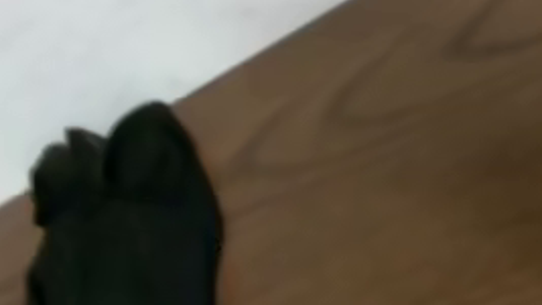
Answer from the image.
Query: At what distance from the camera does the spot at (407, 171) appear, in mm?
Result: ~465 millimetres.
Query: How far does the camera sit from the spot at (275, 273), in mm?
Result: ~486 millimetres.
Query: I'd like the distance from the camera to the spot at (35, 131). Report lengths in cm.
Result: ~61.0 centimetres.
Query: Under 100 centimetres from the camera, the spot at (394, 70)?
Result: Yes.
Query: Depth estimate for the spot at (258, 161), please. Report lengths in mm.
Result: ~540 millimetres.
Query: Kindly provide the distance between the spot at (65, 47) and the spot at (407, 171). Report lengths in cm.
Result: ~27.8 centimetres.
